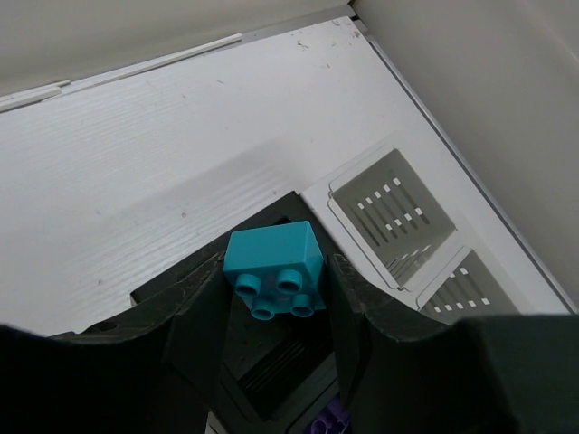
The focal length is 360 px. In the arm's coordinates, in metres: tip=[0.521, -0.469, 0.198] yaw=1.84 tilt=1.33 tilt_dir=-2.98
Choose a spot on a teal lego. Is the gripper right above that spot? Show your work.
Teal lego: at (274, 262)
Going straight down, the gripper lands at: (278, 260)
Gap right in the image ≈ -0.009 m
Gap up in the image ≈ -0.008 m
Image right, in the arm's axes = (cos(yaw), sin(yaw)) = (cos(1.84), sin(1.84)) = (-0.266, 0.964)
Image up, in the arm's axes = (-sin(yaw), cos(yaw)) = (-0.964, -0.266)
Move = gap right × image right + gap up × image up = -0.009 × (-0.266, 0.964) + (-0.008) × (-0.964, -0.266) = (0.010, -0.007) m
New position = tip + move = (0.521, -0.469) + (0.010, -0.007) = (0.531, -0.476) m
Distance to move = √(0.010² + (-0.007)²) = 0.012 m
Lined up (within 0.02 m)? 0.012 < 0.02, so yes
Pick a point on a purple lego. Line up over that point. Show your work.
Purple lego: at (332, 420)
Going straight down, the gripper lands at: (278, 260)
Gap right in the image ≈ 0.091 m
Gap up in the image ≈ -0.076 m
Image right, in the arm's axes = (cos(yaw), sin(yaw)) = (cos(1.84), sin(1.84)) = (-0.266, 0.964)
Image up, in the arm's axes = (-sin(yaw), cos(yaw)) = (-0.964, -0.266)
Move = gap right × image right + gap up × image up = 0.091 × (-0.266, 0.964) + (-0.076) × (-0.964, -0.266) = (0.049, 0.108) m
New position = tip + move = (0.521, -0.469) + (0.049, 0.108) = (0.570, -0.361) m
Distance to move = √(0.049² + 0.108²) = 0.119 m
Lined up already (within 0.02 m)? 0.119 ≥ 0.02, so no
